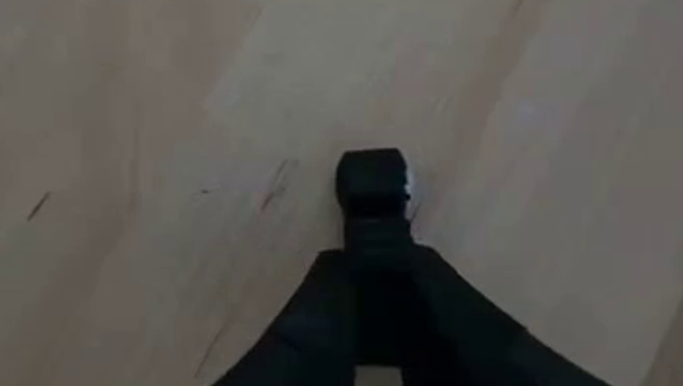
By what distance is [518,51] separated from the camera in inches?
4.54

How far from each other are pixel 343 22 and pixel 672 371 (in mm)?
83

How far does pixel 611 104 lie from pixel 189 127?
7.5 centimetres

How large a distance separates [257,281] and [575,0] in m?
0.077

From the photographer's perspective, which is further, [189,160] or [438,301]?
[189,160]

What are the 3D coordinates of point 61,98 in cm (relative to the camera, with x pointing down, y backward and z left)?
(-1.6, -10.6, 4.8)

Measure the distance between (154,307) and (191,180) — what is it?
22mm

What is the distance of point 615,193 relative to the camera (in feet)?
0.376

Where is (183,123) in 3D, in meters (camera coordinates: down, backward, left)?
(-0.012, -0.108, 0.027)

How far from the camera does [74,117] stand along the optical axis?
10.6 centimetres

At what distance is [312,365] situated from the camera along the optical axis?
0.068 meters

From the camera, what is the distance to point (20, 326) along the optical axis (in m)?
0.102

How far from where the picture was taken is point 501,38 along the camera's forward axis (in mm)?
115

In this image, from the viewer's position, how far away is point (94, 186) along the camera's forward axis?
0.105m

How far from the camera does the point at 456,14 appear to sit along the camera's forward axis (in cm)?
11.5

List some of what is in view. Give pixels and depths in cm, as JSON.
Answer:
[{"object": "small black trinket", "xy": [374, 188], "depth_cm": 10.4}]
